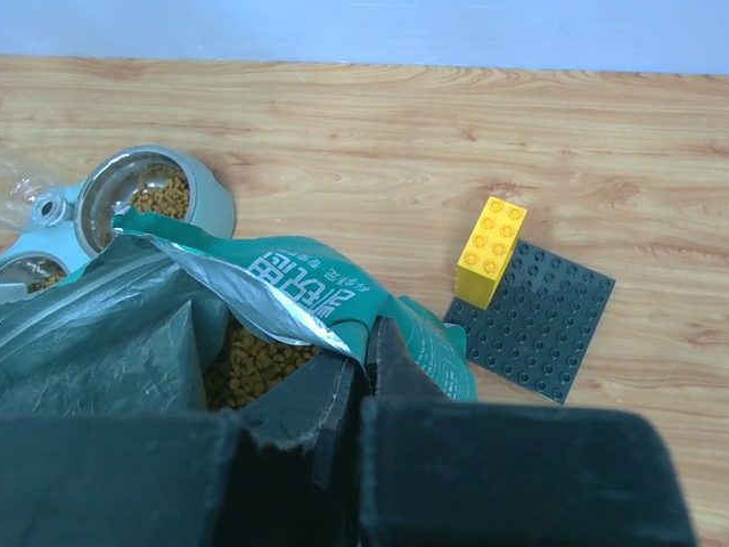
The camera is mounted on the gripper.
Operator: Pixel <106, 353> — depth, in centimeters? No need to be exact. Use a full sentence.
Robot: The camera sees pixel <106, 353> at a depth of 16 cm.
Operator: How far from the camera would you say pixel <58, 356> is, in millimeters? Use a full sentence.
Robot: From where the picture was taken, pixel <58, 356> is about 156 mm away.
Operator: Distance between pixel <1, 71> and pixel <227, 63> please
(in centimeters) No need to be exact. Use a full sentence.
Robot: Measured in 3D, the distance from pixel <1, 71> to pixel <227, 63> is 32 cm.
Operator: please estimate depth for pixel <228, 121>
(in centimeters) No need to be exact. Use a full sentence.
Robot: Seen from the camera, pixel <228, 121> lies at a depth of 58 cm.
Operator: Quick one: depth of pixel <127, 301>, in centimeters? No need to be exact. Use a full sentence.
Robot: Measured from the camera, pixel <127, 301> is 16 cm away.
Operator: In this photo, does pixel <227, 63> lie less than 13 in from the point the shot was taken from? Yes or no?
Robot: no
